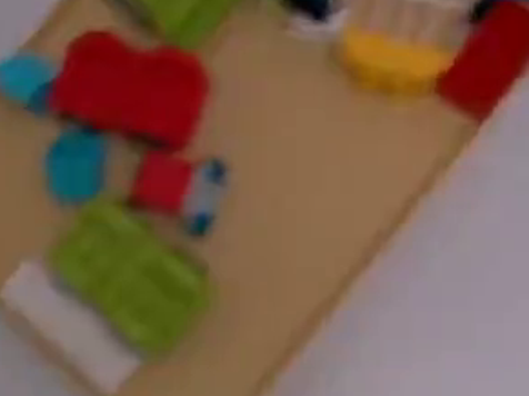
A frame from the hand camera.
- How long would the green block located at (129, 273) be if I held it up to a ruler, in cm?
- I'd guess 9.4 cm.
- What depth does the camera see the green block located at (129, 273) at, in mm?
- Roughly 414 mm from the viewpoint.
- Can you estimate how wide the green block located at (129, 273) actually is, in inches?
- Something like 2.2 in.
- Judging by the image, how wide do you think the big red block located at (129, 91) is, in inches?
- I'd estimate 2.1 in.
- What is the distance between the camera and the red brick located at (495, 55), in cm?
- 40.0 cm.
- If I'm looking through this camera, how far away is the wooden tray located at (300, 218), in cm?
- Close to 42.4 cm.
